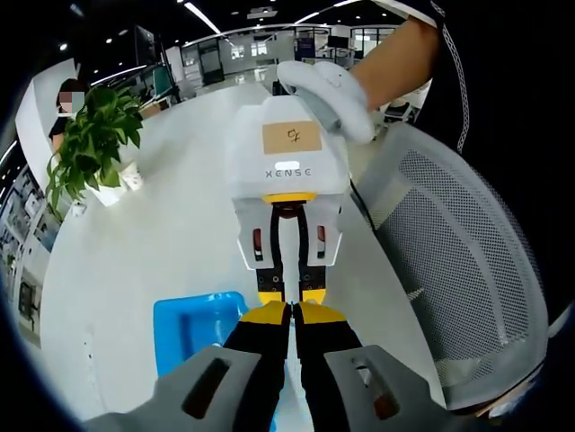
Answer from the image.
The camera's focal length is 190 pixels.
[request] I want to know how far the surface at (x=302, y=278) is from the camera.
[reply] About 0.153 m.
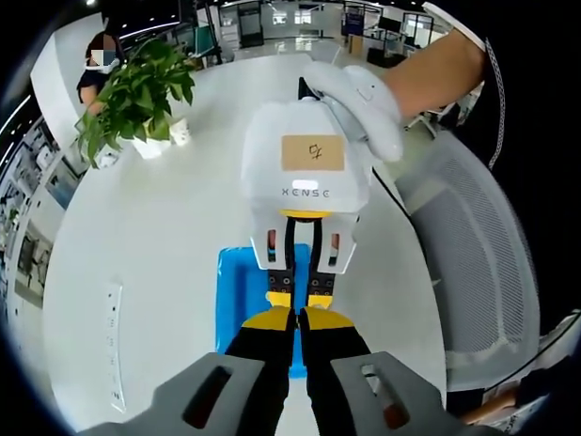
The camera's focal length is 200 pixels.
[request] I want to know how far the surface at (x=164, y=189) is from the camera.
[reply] About 0.401 m.
